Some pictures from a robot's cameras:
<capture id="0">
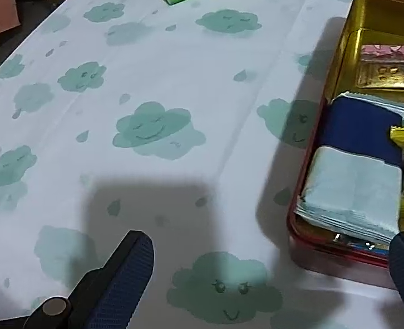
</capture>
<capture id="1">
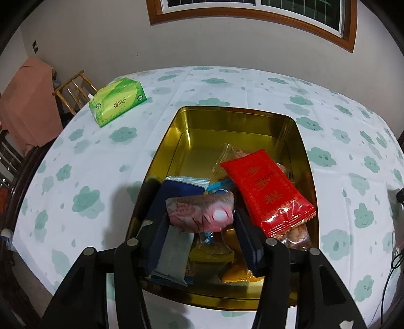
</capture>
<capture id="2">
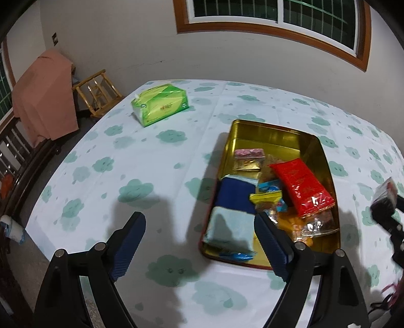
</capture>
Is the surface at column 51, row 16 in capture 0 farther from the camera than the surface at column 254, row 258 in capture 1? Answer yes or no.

yes

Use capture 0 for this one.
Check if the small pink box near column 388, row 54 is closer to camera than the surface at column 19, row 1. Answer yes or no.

yes

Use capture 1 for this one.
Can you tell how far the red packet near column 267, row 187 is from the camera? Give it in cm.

roughly 13.7 cm

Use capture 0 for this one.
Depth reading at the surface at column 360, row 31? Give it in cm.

roughly 28.0 cm

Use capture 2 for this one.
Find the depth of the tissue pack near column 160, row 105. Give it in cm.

roughly 36.4 cm

